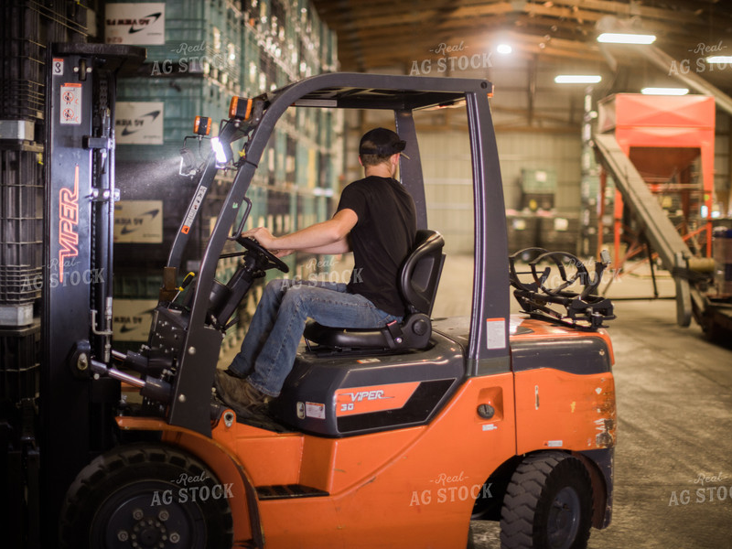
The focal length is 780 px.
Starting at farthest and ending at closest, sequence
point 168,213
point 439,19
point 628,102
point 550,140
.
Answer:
point 550,140 > point 439,19 > point 628,102 > point 168,213

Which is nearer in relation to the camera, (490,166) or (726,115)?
(490,166)

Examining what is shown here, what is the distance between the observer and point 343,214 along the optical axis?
3320 millimetres

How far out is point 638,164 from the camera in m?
18.5

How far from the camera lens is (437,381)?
3.40 metres

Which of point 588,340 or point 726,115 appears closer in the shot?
point 588,340

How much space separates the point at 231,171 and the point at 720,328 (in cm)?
659

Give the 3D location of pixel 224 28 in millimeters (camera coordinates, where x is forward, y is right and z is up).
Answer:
(7034, -1283, 2230)

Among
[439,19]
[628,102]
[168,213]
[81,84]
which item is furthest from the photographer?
[439,19]

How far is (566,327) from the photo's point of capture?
401 centimetres

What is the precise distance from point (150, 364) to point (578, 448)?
6.52ft

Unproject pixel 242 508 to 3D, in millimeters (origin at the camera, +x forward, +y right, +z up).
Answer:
(3128, -500, -943)

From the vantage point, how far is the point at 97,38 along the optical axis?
6260 millimetres

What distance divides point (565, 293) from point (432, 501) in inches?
55.2

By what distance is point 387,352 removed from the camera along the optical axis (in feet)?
11.6

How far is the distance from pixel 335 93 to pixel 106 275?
1408 millimetres

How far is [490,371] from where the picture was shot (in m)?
3.47

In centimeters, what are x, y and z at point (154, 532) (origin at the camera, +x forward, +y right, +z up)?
(290, -79, -97)

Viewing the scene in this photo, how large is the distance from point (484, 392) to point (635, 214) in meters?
11.3

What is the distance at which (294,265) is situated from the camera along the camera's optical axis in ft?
38.4

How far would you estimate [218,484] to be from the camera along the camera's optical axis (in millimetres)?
2990

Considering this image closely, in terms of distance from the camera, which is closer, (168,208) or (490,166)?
(490,166)

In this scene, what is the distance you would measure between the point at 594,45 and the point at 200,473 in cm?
2417
